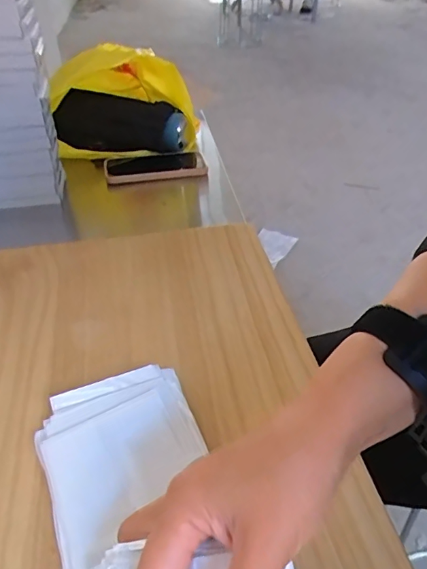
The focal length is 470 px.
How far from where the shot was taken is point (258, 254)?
1.669 feet

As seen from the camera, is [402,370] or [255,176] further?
[255,176]

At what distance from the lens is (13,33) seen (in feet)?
1.815

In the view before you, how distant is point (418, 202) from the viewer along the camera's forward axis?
5.172ft

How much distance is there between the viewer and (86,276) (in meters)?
0.463

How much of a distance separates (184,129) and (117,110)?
120mm

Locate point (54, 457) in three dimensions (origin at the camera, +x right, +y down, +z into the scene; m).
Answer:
(-0.099, 0.108, 0.297)

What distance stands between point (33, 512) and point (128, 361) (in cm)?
12.9

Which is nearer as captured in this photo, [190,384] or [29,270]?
[190,384]

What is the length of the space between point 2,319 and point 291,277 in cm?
102.2

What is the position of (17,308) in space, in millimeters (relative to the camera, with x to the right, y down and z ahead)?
(-181, 22, 438)

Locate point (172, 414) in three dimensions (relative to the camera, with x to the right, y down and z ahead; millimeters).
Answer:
(-28, 88, 322)

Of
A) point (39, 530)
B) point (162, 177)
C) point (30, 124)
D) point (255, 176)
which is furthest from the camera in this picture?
point (255, 176)

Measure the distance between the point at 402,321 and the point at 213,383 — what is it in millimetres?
167

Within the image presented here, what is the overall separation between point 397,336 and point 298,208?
4.874 feet

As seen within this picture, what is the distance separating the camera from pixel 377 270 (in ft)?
4.263

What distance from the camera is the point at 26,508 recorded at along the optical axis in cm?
28.9

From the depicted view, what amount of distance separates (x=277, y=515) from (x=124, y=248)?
0.358 meters

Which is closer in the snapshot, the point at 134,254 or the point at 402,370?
the point at 402,370

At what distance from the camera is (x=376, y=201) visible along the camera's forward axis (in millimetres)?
1654

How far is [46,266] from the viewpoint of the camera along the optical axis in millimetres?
482

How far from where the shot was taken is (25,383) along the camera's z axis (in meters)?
0.367

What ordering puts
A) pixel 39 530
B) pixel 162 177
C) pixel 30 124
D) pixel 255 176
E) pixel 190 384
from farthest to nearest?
pixel 255 176, pixel 162 177, pixel 30 124, pixel 190 384, pixel 39 530
